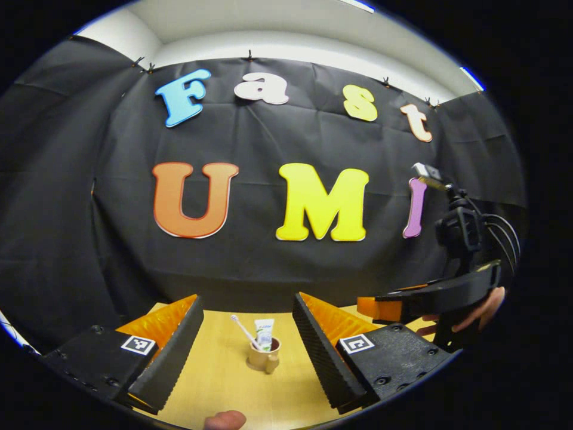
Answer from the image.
How far is the spot at pixel (248, 252) from me, looking through this camera? Roughly is fine. Answer in a sentence. Its depth is about 649 mm.
For the log: distance between the spot at pixel (139, 302) and the spot at pixel (248, 252)? Roughly is fine. Answer in a sentence. My estimate is 586 mm.
Depth to the spot at pixel (120, 244), please. Roughly is fine. Tell me briefly. Roughly 523 mm from the viewpoint.
How far away from the viewer does the spot at pixel (157, 136) sit? Roughly is fine. Tell me briefly. 583 mm, roughly.
I'm wondering how far the spot at pixel (209, 199) is from the spot at pixel (233, 280). Roughly is fine. Tell me briefly. Roughly 350 mm.
Please tell me the depth of the spot at pixel (239, 201) as seen from the camera. Roughly is fine. Tell me briefly. Roughly 639 mm.
how far is the spot at pixel (239, 201) from the spot at pixel (157, 136) in real life
Roughly is fine. Tell me briefly. 480 mm
Check whether the distance from the camera to the spot at pixel (209, 199) is below 1200 mm. Reply YES or NO. YES
